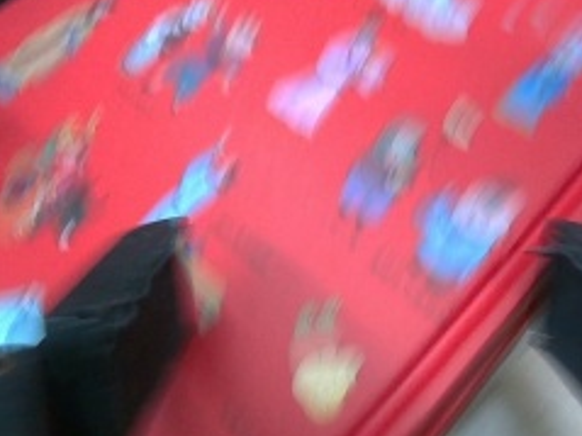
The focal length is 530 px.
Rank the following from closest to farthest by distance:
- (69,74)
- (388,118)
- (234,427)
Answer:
(234,427)
(388,118)
(69,74)

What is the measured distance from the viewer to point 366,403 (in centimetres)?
9.5

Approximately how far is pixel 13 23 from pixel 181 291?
5.08 inches

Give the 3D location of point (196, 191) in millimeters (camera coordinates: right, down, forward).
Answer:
(-21, -6, 122)

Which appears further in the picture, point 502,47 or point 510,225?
point 502,47

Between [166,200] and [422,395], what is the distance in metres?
0.069

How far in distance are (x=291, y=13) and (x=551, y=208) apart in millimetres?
87

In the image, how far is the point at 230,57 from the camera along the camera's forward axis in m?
0.142

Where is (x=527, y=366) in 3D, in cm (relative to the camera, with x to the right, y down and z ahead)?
(5.9, 3.7, 12.9)

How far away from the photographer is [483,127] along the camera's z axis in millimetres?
117

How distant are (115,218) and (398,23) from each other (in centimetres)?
8.7

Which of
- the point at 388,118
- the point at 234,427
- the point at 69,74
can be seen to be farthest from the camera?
the point at 69,74

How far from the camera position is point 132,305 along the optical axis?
0.229 ft

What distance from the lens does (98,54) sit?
0.152 meters

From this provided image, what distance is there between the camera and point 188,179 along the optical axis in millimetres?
124

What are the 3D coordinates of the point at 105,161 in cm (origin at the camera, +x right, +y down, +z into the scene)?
(-4.5, -1.4, 13.1)

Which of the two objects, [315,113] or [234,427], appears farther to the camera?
[315,113]

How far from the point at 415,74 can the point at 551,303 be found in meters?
0.068

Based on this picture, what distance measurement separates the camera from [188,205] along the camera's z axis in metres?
0.120

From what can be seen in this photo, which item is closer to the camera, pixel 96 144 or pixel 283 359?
pixel 283 359

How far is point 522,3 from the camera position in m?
0.133

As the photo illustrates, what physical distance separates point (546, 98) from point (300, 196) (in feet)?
0.198

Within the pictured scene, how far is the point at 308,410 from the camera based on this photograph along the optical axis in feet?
0.316
